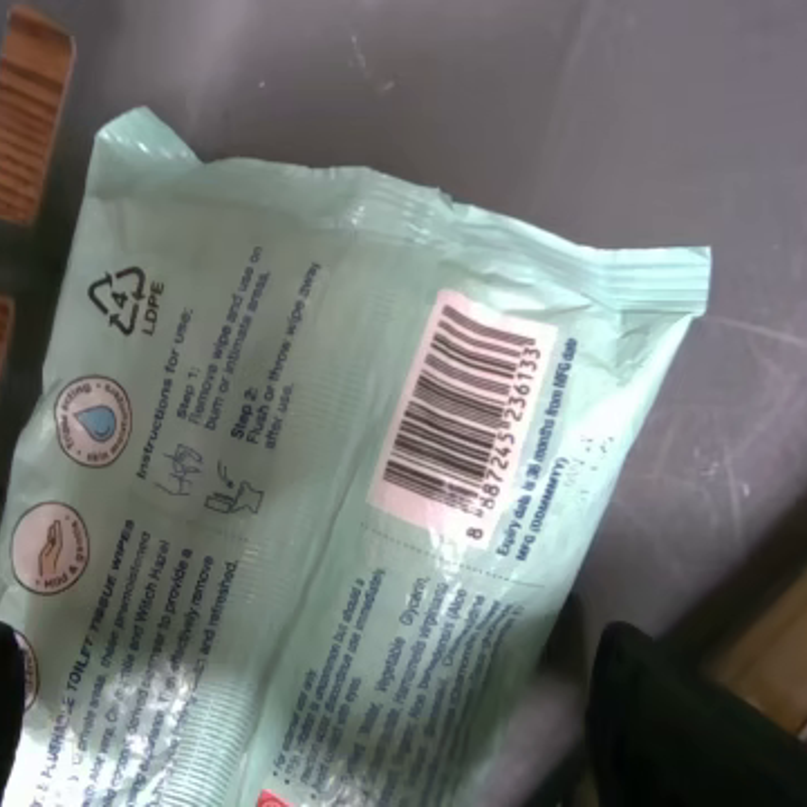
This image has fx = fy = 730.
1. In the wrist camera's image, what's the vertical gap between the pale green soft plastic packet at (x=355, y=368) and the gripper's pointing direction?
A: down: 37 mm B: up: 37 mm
B
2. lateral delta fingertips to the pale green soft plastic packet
right: 8 mm
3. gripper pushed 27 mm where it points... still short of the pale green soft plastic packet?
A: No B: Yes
A
